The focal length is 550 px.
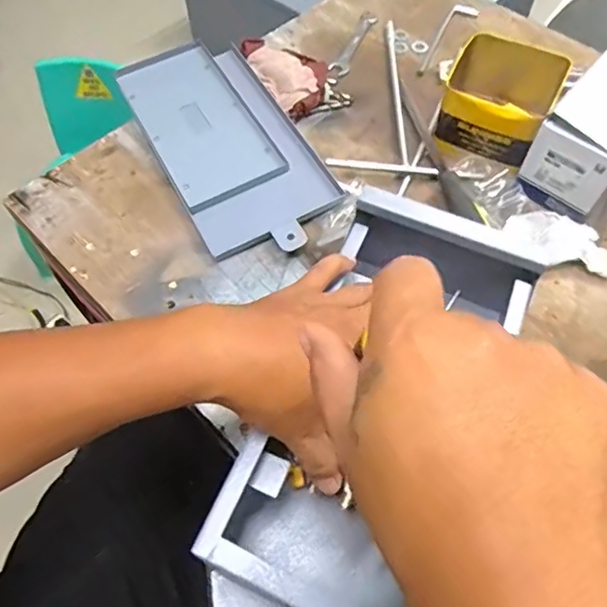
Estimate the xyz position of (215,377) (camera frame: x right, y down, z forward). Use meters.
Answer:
(-0.051, 0.042, 0.328)

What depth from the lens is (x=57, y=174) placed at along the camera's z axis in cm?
61.9

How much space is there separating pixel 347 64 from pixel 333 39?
7.9 cm

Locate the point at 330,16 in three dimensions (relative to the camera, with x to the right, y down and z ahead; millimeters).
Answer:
(39, -416, 762)

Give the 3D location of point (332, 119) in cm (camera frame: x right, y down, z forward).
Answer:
(3.6, -23.0, 66.8)

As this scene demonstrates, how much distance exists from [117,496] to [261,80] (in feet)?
1.67

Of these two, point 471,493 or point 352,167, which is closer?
point 471,493

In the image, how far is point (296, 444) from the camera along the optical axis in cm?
37.0

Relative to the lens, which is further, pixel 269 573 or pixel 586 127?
pixel 586 127

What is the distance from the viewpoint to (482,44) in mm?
620

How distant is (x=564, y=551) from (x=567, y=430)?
0.04 metres

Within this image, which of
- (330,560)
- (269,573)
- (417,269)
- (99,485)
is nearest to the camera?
(417,269)

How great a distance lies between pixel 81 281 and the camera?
0.56 meters

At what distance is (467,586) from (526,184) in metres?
0.52

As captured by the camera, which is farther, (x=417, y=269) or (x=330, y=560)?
(x=330, y=560)

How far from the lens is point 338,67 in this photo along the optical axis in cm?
70.1

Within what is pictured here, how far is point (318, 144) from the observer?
65.1 centimetres

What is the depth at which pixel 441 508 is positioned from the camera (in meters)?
0.17

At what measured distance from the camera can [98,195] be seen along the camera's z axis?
0.59 meters

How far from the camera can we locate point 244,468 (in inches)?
14.39

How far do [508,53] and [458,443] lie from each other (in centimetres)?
60.3

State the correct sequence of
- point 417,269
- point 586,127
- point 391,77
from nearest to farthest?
point 417,269 < point 586,127 < point 391,77

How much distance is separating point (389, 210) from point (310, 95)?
27.4 cm
